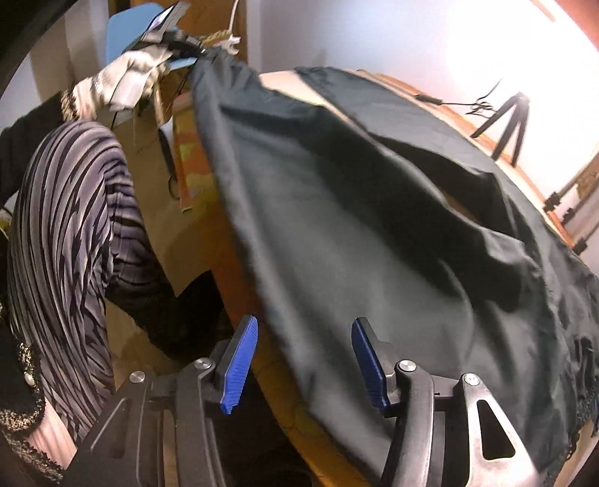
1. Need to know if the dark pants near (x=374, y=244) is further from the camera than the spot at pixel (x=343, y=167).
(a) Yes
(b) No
b
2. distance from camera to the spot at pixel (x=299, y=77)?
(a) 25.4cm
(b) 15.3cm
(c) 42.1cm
c
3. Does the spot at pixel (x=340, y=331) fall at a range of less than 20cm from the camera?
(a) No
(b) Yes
b
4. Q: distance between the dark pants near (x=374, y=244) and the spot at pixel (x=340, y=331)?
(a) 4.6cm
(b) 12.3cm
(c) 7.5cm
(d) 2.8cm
c
